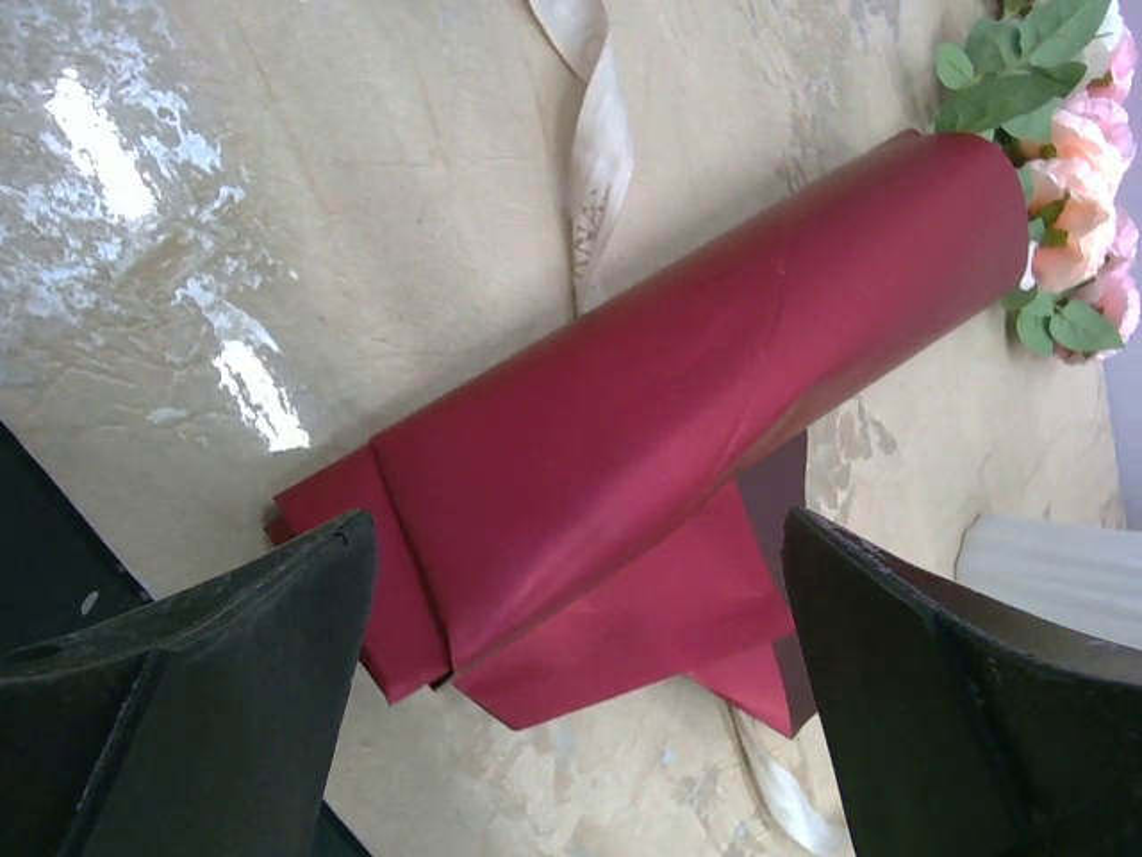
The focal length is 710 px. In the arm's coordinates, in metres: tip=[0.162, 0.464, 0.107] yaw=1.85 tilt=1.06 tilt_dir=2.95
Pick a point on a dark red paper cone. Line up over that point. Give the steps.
Dark red paper cone: pixel (561, 482)
Spot straight below the gripper: (467, 509)
Error right in the picture ≈ 0.025 m
Error up in the picture ≈ 0.006 m
Picture right, in the arm's axes = (cos(yaw), sin(yaw)) = (cos(1.85), sin(1.85)) = (-0.276, 0.961)
Picture up, in the arm's axes = (-sin(yaw), cos(yaw)) = (-0.961, -0.276)
Move = error right × picture right + error up × picture up = 0.025 × (-0.276, 0.961) + 0.006 × (-0.961, -0.276) = (-0.013, 0.022) m
Goal = tip + move = (0.162, 0.464) + (-0.013, 0.022) = (0.149, 0.486) m
Distance to move = √((-0.013)² + 0.022²) = 0.026 m
Lined up already (within 0.02 m)? 0.026 ≥ 0.02, so no
